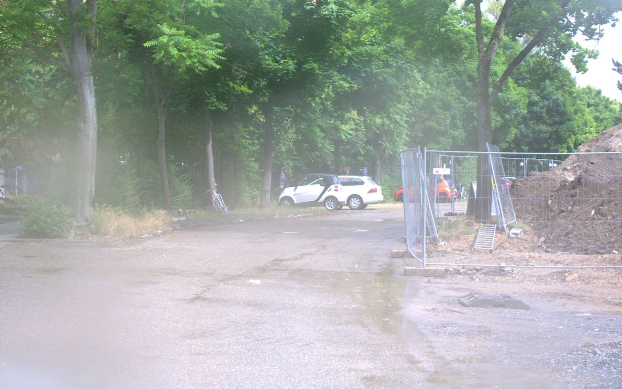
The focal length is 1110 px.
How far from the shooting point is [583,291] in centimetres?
1568

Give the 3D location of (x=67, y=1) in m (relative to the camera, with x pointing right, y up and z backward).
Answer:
(-5.47, 4.25, -25.16)

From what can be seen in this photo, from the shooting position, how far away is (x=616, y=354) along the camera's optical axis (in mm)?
10617

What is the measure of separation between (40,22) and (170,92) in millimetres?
6999

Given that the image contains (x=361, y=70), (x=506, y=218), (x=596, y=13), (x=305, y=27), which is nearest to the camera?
(x=596, y=13)

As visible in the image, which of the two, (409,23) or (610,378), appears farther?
(409,23)

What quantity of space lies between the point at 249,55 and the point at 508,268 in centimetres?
1208

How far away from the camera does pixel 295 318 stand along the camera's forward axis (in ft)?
42.3

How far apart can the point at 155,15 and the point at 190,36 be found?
1495mm

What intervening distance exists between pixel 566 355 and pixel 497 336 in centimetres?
122

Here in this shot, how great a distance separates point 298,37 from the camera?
116 feet

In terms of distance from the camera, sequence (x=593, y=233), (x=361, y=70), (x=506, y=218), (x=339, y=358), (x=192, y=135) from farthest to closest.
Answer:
(x=192, y=135), (x=361, y=70), (x=506, y=218), (x=593, y=233), (x=339, y=358)

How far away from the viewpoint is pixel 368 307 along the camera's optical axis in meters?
14.2

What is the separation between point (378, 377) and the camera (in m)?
9.27

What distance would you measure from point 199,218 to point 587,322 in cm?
1839

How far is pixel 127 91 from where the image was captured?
85.6 feet

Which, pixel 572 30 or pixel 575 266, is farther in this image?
pixel 572 30

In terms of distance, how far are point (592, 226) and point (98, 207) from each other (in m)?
10.9

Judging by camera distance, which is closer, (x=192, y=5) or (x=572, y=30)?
(x=572, y=30)

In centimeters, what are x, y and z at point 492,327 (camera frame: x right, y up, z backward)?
(209, -155, -1261)

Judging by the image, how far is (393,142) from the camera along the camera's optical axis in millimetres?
59440

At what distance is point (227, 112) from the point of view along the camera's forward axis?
3592cm

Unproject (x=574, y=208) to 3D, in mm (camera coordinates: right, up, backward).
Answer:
(6784, -450, -28380)
